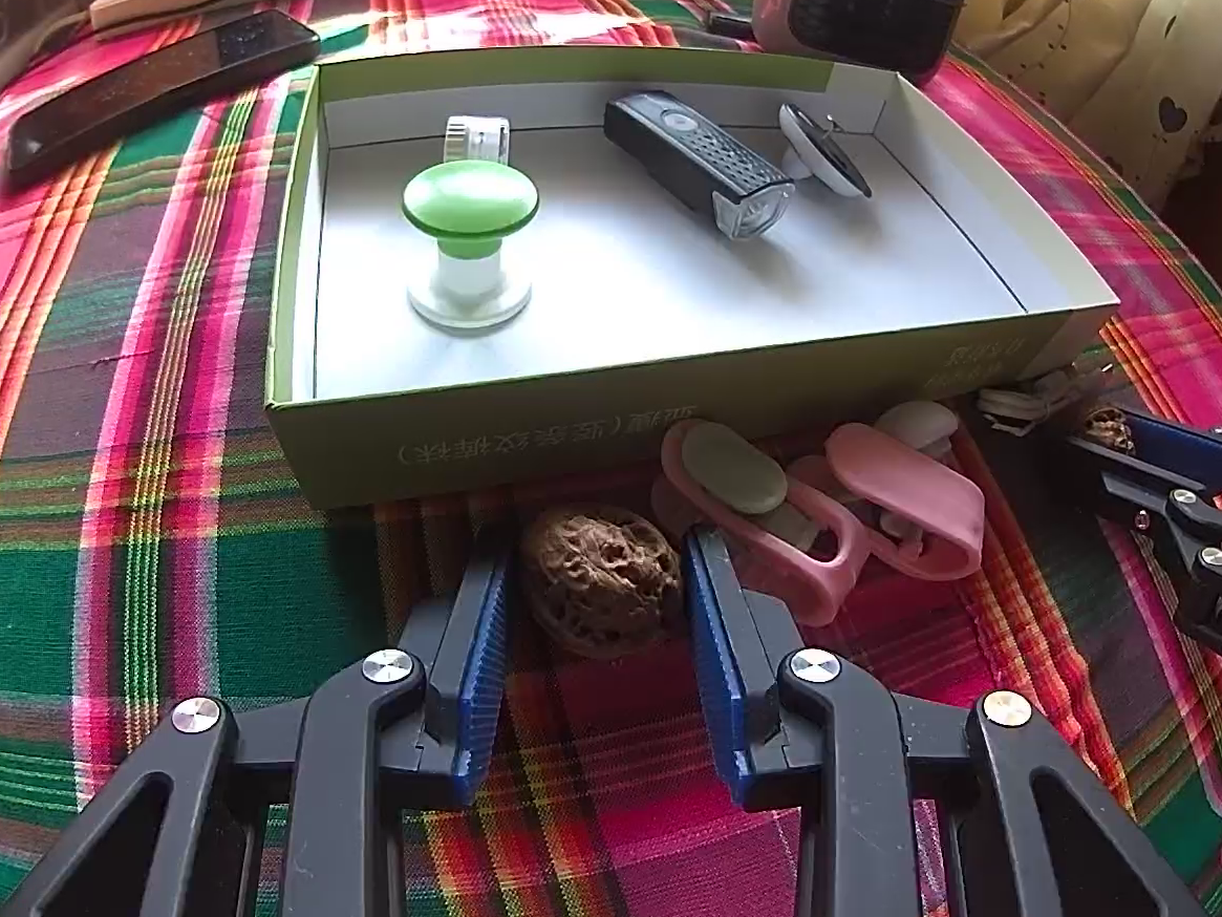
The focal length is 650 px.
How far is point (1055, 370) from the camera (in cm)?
18.2
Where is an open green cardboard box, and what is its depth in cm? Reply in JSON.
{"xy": [493, 438], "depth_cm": 12.0}
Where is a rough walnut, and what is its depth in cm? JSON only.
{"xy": [603, 579], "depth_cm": 10.0}
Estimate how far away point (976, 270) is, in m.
0.215
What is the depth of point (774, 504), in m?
0.119
